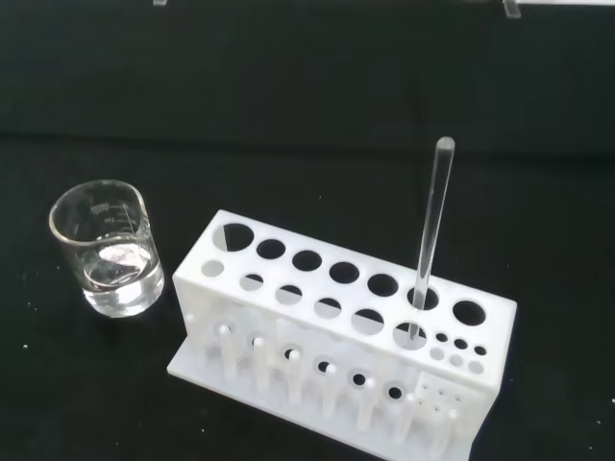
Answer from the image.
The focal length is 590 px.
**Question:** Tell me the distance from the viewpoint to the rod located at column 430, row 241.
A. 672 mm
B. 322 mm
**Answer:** B. 322 mm

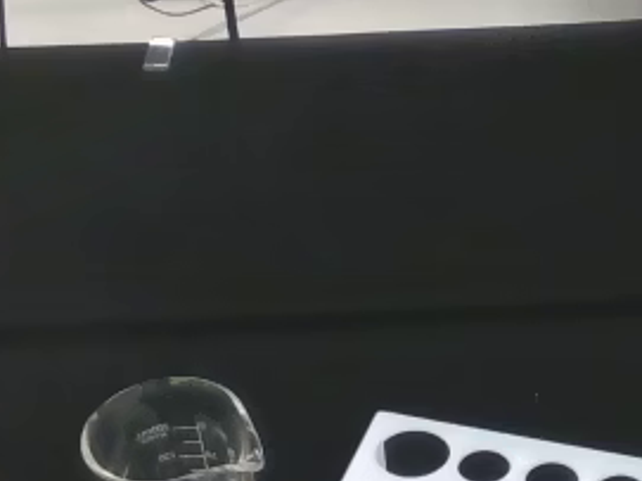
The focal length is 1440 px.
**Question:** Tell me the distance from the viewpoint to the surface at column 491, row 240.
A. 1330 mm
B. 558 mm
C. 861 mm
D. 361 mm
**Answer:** C. 861 mm

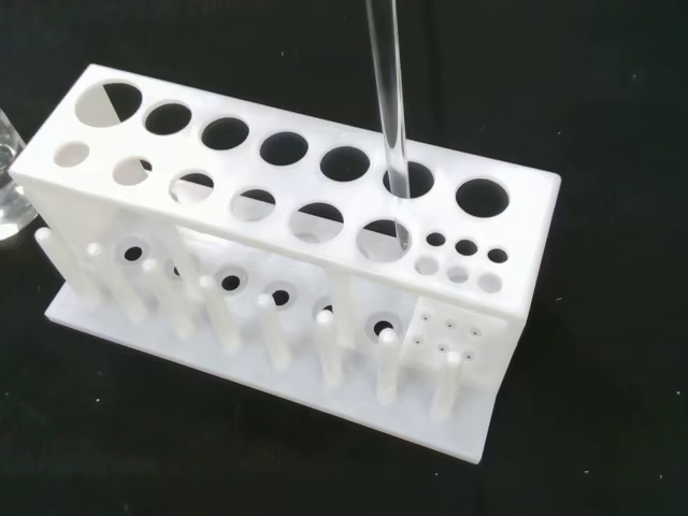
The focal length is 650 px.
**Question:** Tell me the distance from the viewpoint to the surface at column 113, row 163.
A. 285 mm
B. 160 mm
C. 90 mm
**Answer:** A. 285 mm

